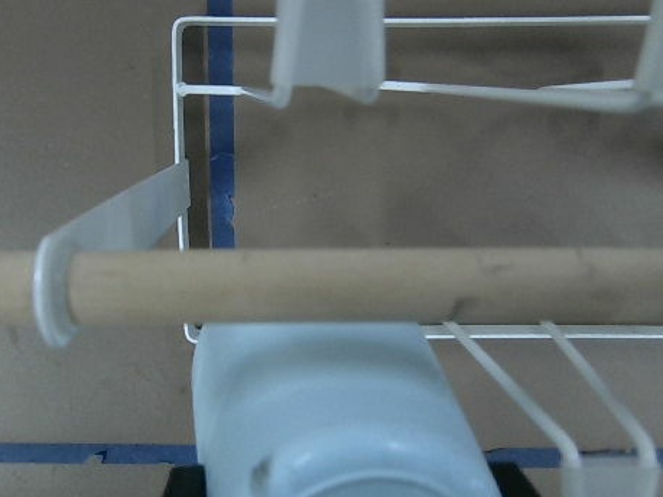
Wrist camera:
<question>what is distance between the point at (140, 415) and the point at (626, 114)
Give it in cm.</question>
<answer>24.7 cm</answer>
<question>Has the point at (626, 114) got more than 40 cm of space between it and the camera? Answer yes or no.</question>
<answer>no</answer>
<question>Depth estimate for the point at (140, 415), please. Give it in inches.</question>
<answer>11.8 in</answer>
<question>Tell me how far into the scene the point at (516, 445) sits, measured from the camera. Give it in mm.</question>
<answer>313 mm</answer>
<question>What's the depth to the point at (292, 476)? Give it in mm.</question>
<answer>131 mm</answer>
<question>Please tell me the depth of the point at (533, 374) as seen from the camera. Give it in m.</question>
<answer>0.307 m</answer>
